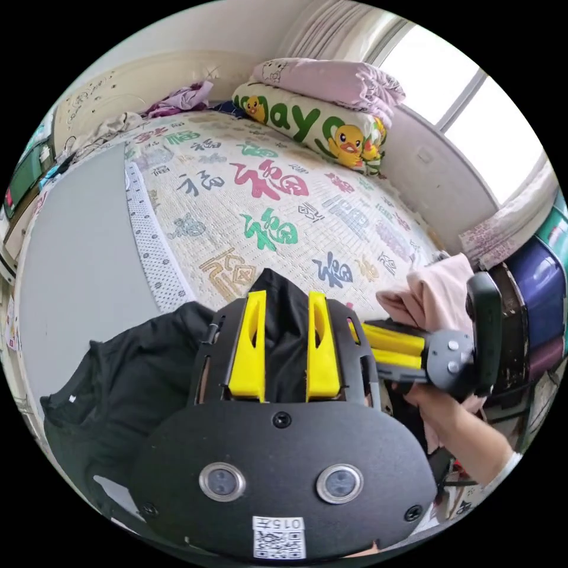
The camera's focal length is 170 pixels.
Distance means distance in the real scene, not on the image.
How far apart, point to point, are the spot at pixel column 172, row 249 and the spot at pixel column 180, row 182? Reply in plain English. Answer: Approximately 21.2 centimeters.
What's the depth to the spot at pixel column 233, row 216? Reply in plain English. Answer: Looks like 29.2 centimeters.
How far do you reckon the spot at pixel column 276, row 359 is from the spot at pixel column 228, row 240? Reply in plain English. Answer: Looks like 20.5 centimeters.
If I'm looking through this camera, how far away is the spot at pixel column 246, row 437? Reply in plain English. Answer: Close to 4.0 centimeters.
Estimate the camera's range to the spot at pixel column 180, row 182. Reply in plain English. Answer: 29.5 centimeters.
